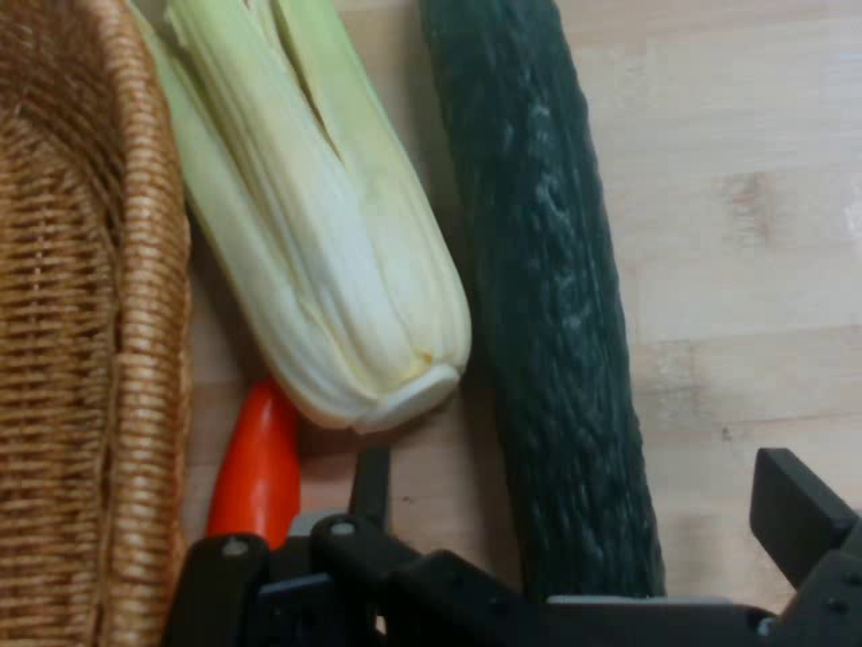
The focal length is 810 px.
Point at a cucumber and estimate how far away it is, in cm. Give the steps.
Position in the image: (513, 104)
Edge pixels: (479, 308), (616, 284)
Apparent span = √((616 − 479)² + (308 − 284)²) = 139 px
True span ≈ 3.7 cm
Depth = focal length × true span ÷ apparent span = 810 × 3.7 ÷ 139 = 21.6 cm
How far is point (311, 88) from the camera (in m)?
0.234
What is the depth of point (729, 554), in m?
0.233
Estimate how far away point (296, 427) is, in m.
0.247
